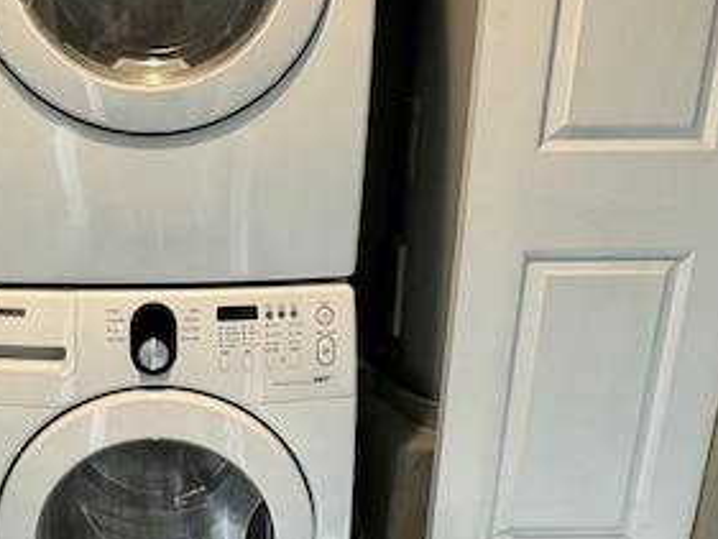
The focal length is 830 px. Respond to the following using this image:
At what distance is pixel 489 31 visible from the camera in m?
1.23

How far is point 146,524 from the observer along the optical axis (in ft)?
4.57

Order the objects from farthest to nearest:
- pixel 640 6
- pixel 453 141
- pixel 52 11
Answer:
1. pixel 453 141
2. pixel 640 6
3. pixel 52 11

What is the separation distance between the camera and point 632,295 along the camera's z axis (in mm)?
1422

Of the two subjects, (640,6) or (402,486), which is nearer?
(640,6)

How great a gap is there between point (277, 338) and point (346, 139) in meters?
0.30

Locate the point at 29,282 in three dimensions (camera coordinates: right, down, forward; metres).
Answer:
(-0.48, 0.02, 1.14)

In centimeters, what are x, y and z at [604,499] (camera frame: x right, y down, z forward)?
(39, 38, 156)

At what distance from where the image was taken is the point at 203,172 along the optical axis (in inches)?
44.0

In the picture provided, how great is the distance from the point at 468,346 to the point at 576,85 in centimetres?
43

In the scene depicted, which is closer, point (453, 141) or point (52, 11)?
point (52, 11)

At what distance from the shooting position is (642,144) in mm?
1332

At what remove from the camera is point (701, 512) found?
1.59 metres

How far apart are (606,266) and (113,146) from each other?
2.59 feet

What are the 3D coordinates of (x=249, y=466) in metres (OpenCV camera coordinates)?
(-0.17, 0.29, 1.24)

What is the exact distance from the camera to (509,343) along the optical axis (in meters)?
1.41

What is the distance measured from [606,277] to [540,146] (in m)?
0.24

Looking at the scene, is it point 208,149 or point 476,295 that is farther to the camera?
point 476,295

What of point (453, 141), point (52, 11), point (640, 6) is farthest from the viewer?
point (453, 141)

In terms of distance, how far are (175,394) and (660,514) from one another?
0.88m

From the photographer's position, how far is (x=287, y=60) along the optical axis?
1071mm

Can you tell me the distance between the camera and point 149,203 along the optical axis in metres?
1.12

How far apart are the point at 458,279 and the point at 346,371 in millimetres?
245
